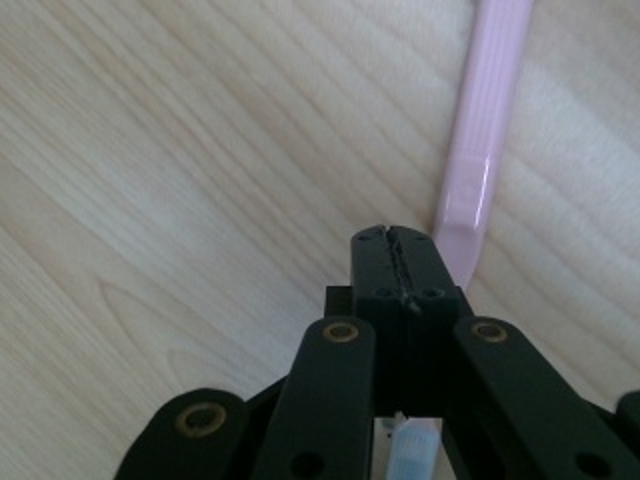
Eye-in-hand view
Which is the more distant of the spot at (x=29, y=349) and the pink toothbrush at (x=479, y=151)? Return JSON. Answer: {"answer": "spot at (x=29, y=349)"}
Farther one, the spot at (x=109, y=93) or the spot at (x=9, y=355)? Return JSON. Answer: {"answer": "spot at (x=9, y=355)"}
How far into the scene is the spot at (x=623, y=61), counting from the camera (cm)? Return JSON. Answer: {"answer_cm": 9.7}
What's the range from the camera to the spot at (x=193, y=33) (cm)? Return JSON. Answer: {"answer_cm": 12.3}
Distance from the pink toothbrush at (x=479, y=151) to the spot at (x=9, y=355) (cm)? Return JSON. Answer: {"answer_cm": 16.6}
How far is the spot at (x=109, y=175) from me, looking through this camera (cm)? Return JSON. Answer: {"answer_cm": 13.6}
